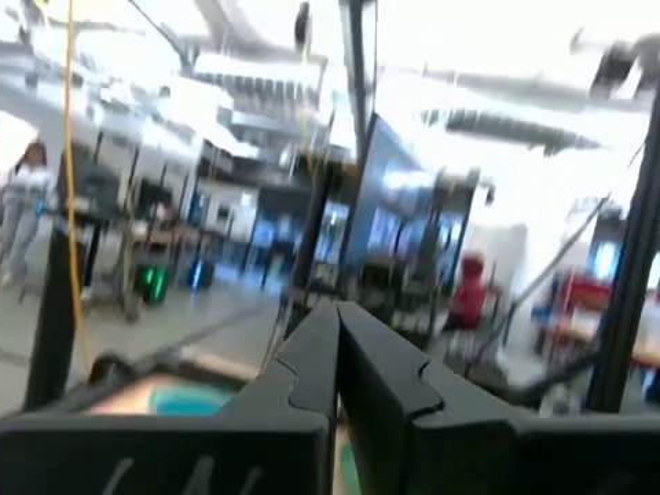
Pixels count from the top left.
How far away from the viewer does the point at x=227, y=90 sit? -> Estimated at 470 centimetres.
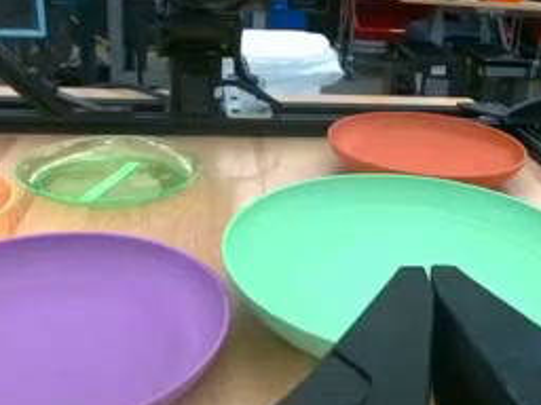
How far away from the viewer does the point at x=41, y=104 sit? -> Estimated at 72 centimetres.
